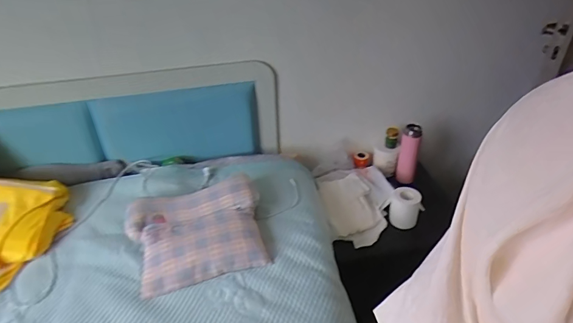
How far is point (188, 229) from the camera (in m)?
0.938
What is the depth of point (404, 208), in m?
1.153
